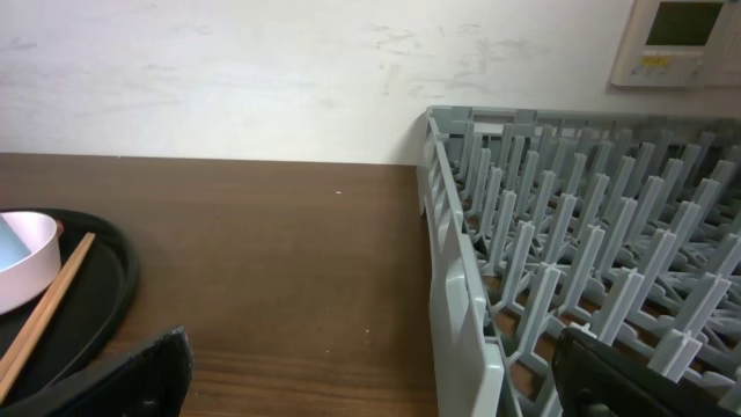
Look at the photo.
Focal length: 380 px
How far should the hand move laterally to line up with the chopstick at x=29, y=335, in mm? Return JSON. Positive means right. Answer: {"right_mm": -259}
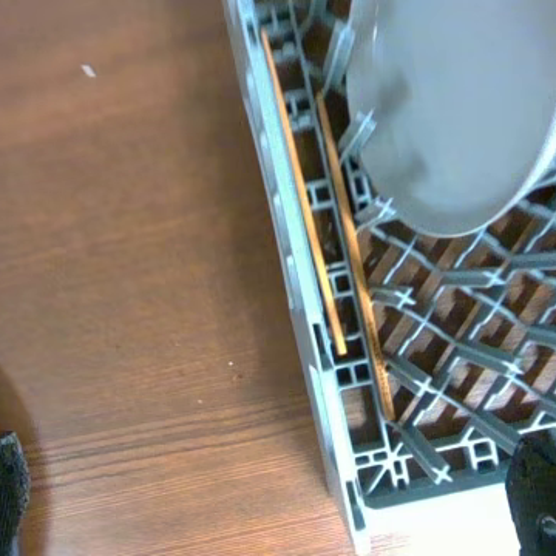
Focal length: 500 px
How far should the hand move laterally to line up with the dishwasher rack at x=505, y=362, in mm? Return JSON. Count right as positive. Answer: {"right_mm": 144}
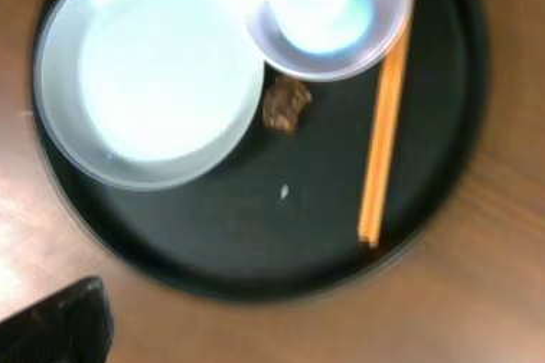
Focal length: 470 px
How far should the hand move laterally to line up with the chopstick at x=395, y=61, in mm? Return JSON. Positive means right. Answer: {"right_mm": 49}
